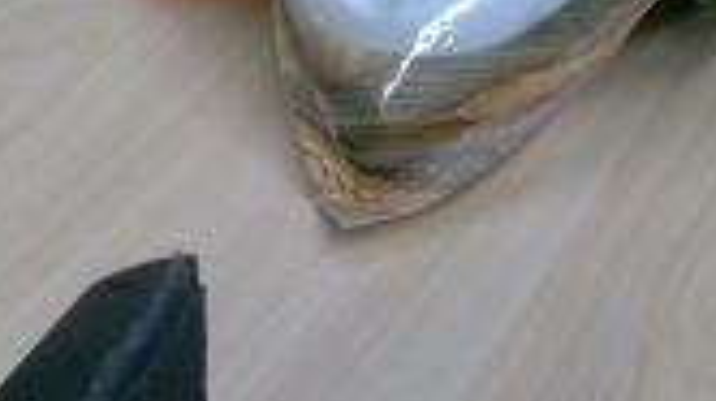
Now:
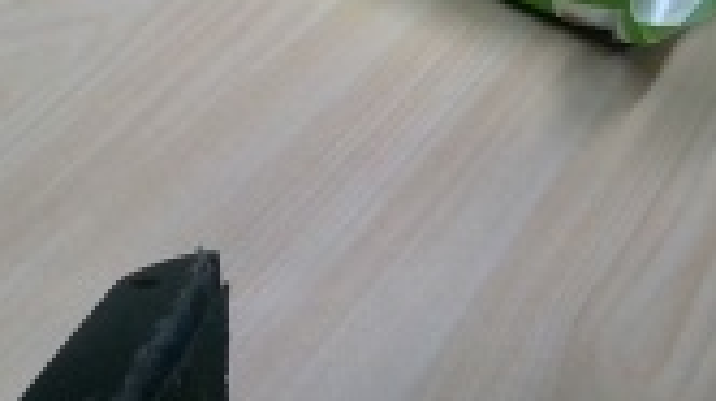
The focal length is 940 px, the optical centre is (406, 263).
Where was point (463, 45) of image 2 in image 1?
hidden
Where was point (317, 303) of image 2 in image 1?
[409, 253]
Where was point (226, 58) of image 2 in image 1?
hidden
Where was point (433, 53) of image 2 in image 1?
hidden
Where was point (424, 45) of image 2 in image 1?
out of view
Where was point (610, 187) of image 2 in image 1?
[687, 149]
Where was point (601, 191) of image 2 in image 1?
[679, 153]
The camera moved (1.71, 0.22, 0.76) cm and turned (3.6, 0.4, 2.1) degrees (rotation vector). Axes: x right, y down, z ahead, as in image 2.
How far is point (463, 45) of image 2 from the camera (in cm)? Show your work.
Same point in image 1: hidden, so can't triangulate
Depth by eye: about 25.1 cm
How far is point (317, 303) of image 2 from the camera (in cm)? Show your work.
Same point in image 1: (409, 253)
Lens distortion: small
Without the rotation = (409, 253) rotated by (-3.6, -0.4, -2.1) degrees = (403, 312)
Parallax in x = 403 - 317 = 86 px
Pixels from centre = 403 - 406 = -3 px
Depth = (focal length * move right - pixels from centre * move ahead) / parallax = (940 * 1.71 - (-3) * 0.76) / 86 = (1607.4 - (-2.28)) / 86 = 1609.68 / 86 = 18.7 cm
